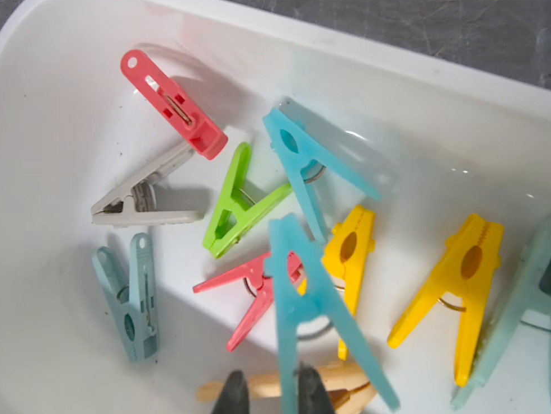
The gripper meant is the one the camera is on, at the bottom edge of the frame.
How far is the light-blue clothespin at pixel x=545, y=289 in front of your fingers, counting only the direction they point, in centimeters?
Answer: about 4 cm
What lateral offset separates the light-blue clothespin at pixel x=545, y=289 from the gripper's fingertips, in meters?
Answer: 0.09 m right
